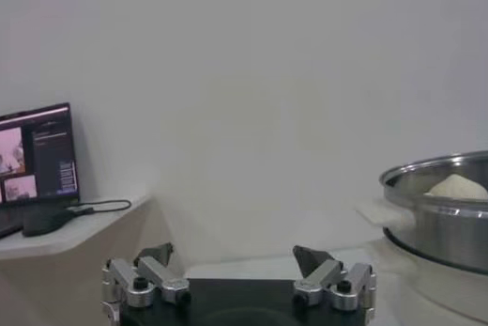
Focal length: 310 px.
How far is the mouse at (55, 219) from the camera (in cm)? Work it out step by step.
Physical span: about 10.7 cm
Edge pixels: (23, 226), (79, 214)
Apparent span = sqrt((79 - 23)^2 + (226 - 214)^2) = 57 px
Distance = focal length * physical span / apparent span = 310 * 10.7 / 57 = 58.2 cm
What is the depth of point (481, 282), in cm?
30.3
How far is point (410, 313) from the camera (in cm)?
39.7
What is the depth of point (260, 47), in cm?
71.6
